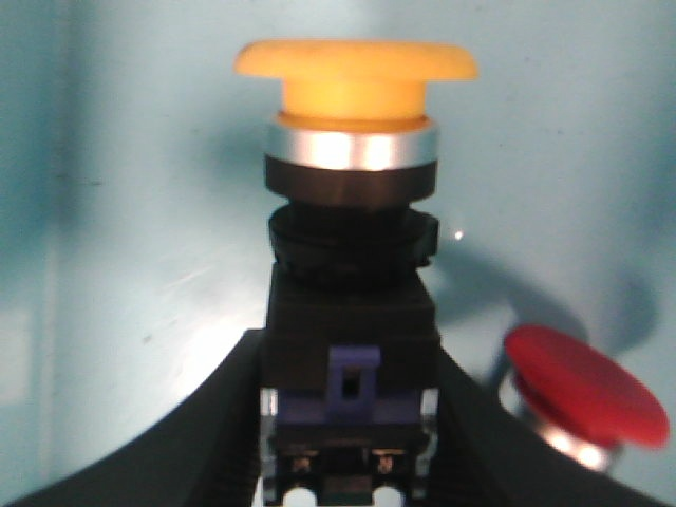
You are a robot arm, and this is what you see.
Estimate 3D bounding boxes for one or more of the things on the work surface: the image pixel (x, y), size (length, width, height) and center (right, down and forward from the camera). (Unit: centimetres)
1. red push button: [567, 382], [3.3, 1.6, 3.3], [5.7, 2.9, 12.9] cm

